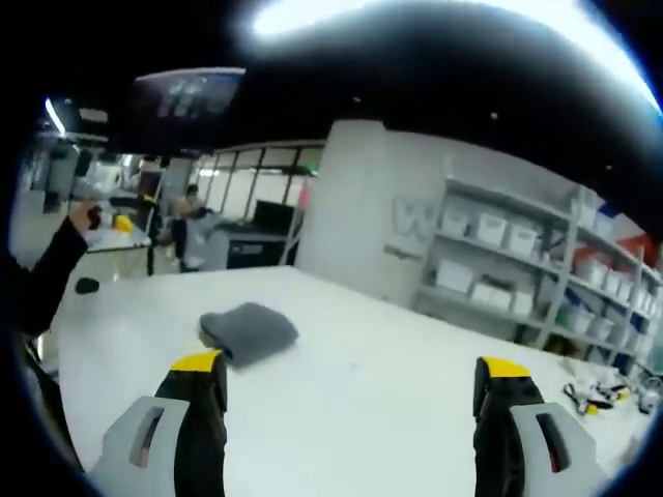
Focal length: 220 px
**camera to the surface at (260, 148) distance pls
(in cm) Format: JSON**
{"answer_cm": 420.6}

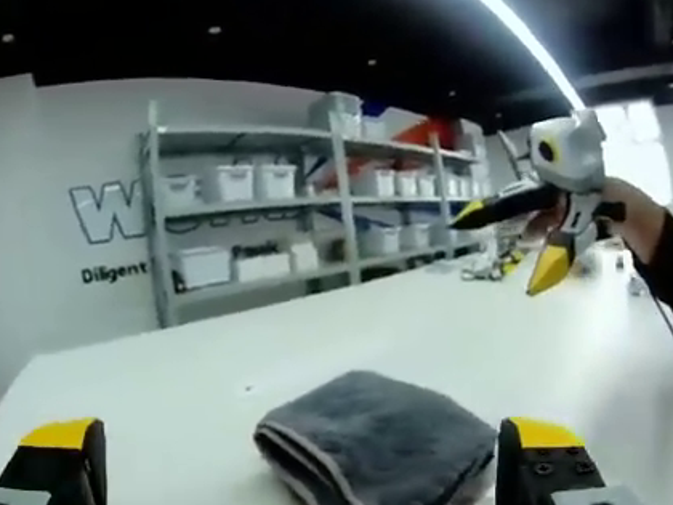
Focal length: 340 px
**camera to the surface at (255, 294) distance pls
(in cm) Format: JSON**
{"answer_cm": 291.8}

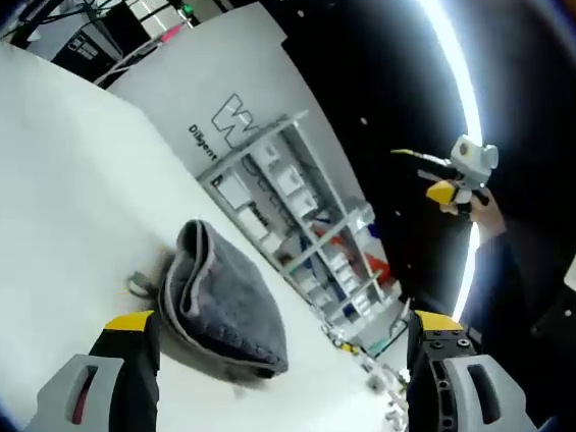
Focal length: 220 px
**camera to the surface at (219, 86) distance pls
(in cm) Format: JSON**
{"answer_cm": 222.4}

